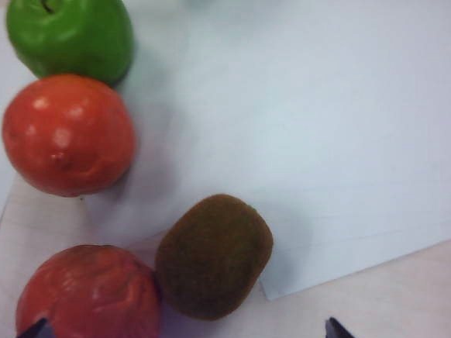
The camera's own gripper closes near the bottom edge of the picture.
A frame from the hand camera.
To get the tool pointing straight at the apple seen at (73, 35), which way do I go and by how much in millimetres? Answer: left 85 millimetres, up 47 millimetres
What direction, left or right, puts the gripper in line with the orange seen at (88, 305)? Answer: left
How far must you still advance to be level with the kiwi seen at (214, 256) in millimetres? Answer: around 74 millimetres
